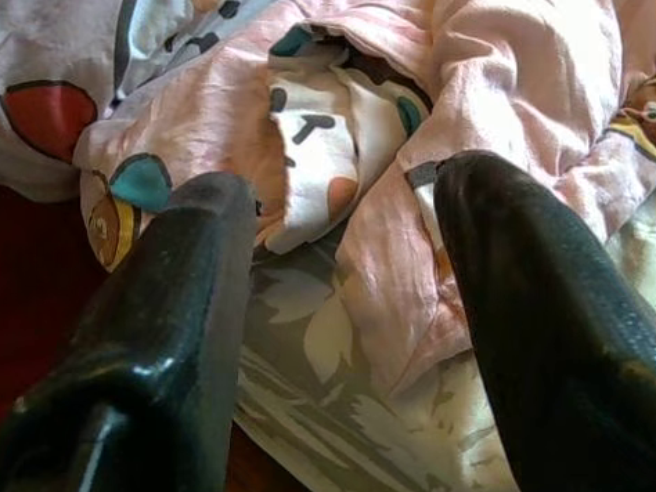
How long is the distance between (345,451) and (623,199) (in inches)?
9.14

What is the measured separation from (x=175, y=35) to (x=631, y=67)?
0.304m

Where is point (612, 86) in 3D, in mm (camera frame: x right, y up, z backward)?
(166, 94, -314)

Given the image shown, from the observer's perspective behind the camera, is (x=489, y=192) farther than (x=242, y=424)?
No

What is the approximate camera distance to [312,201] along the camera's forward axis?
0.284m

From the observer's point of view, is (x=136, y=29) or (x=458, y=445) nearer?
(x=458, y=445)

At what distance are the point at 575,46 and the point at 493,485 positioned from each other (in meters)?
0.238

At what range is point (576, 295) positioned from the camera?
0.200 feet

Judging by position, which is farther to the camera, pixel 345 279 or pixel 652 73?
pixel 652 73

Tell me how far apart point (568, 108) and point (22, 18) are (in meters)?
0.350

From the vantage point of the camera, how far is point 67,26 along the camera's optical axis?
36.1cm

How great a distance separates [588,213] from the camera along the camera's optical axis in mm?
292

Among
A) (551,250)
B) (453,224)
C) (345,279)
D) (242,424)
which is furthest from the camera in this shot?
(242,424)

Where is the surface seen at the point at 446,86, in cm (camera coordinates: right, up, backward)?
(6.1, 8.3, -28.2)

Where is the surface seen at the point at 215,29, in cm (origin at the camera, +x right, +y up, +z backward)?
(-8.3, 15.9, -39.9)

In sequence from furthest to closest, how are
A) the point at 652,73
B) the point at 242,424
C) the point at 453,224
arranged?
1. the point at 242,424
2. the point at 652,73
3. the point at 453,224

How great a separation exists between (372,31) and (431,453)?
24.1 cm

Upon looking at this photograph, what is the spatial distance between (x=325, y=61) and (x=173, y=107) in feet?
0.328

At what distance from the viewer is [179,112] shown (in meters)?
0.343

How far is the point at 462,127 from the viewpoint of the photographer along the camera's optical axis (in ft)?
0.879

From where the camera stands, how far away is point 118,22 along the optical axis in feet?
1.214

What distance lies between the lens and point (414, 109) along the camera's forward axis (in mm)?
316

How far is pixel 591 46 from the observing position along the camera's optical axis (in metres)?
0.310
